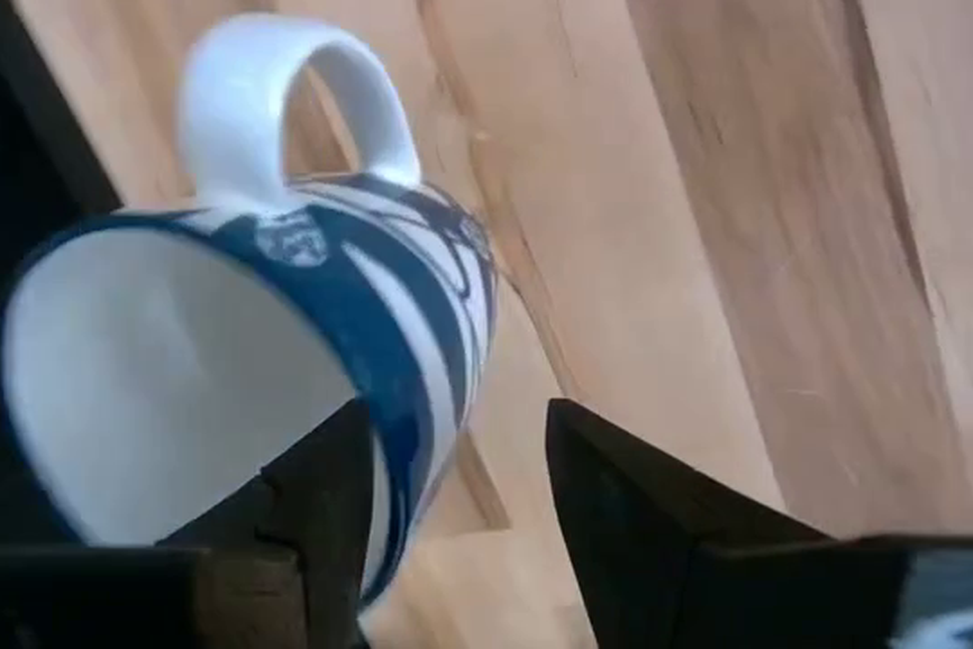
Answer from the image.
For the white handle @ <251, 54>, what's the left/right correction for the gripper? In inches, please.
Left 1.3in.
